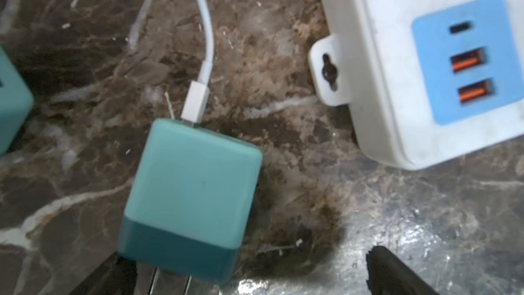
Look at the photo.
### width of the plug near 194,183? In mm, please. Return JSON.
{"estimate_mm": 40}

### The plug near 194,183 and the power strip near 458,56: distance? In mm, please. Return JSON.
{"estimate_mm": 97}

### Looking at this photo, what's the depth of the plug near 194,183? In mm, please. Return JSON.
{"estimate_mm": 83}

